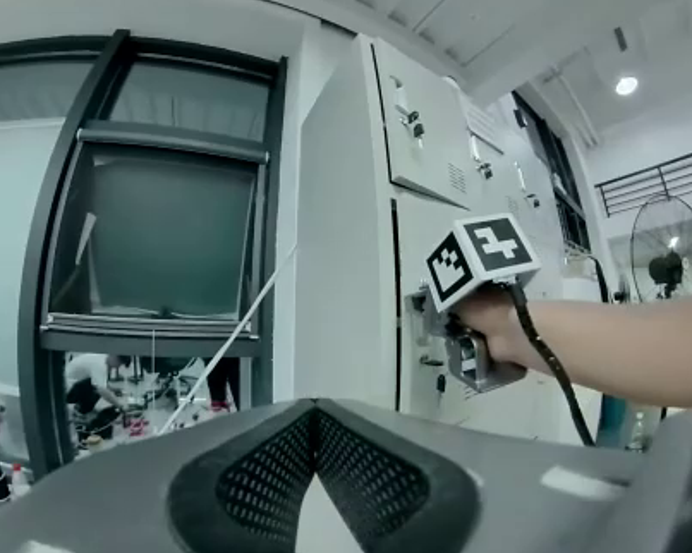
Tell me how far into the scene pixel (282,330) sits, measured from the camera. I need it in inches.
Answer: Estimated at 34.4 inches.
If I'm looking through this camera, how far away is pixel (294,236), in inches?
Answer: Looks like 34.0 inches.
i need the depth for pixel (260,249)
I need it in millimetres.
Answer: It's about 993 millimetres away.
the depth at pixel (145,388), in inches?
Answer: I'd estimate 36.4 inches.
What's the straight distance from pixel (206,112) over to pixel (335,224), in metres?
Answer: I'd say 1.137 metres.
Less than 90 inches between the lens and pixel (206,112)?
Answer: yep
